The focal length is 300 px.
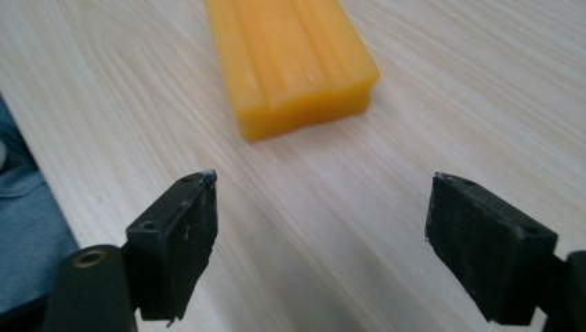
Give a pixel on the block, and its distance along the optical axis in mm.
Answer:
[290, 58], 143 mm

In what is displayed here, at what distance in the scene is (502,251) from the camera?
0.214 ft

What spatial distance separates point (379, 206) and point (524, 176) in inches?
2.88

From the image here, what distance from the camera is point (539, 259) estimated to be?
61 millimetres

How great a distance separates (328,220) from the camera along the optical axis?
14.0cm

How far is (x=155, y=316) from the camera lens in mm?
68

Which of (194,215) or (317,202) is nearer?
(194,215)

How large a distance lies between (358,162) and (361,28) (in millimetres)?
96

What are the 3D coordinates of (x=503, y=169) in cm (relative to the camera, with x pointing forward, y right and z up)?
(14.7, 10.4, -0.2)

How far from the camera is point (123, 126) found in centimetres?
16.7

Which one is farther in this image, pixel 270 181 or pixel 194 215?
pixel 270 181

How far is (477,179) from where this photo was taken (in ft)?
0.477

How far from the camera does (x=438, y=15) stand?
19.5 cm

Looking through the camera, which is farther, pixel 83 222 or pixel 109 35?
pixel 109 35

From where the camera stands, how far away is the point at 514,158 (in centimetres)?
14.9

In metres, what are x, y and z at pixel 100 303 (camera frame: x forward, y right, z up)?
(0.050, -0.032, -0.023)

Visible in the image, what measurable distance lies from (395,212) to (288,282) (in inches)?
2.31

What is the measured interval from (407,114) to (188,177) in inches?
4.85
